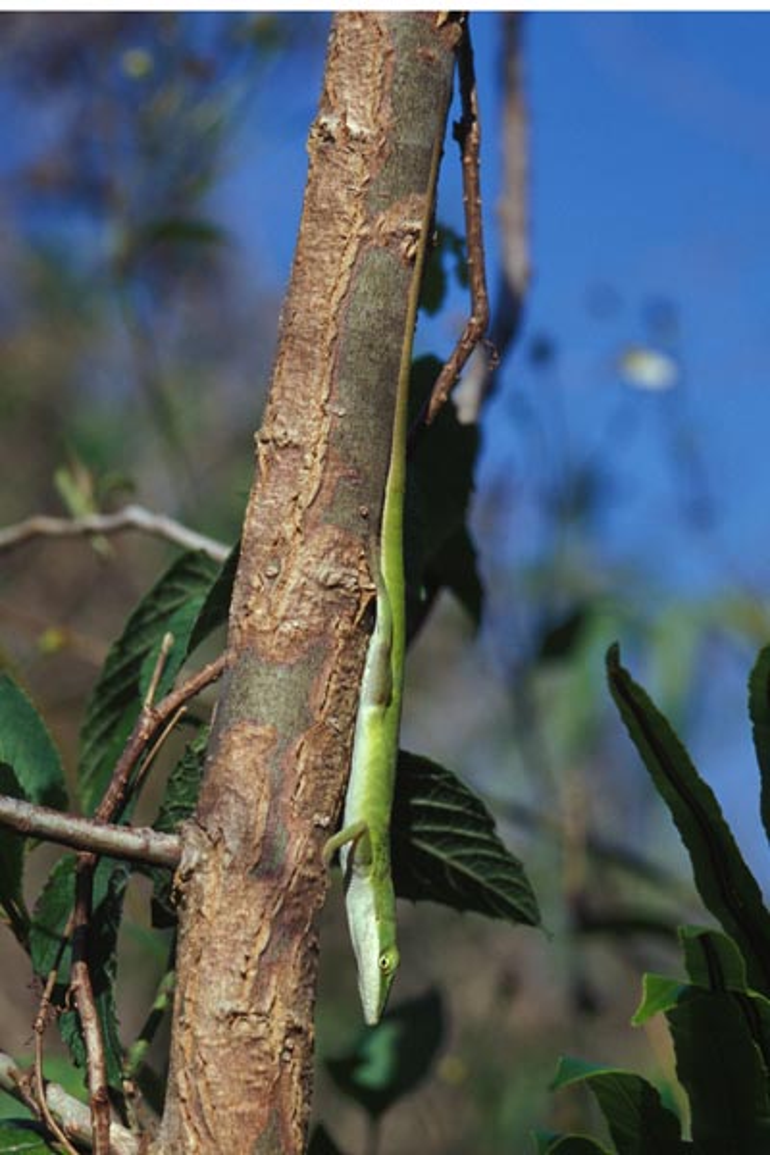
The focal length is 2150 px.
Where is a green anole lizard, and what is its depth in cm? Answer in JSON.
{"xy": [385, 695], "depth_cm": 38.6}
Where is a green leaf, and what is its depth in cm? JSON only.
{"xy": [137, 665], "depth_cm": 46.1}
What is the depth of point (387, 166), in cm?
37.3
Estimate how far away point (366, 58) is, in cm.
37.8
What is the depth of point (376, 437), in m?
0.369
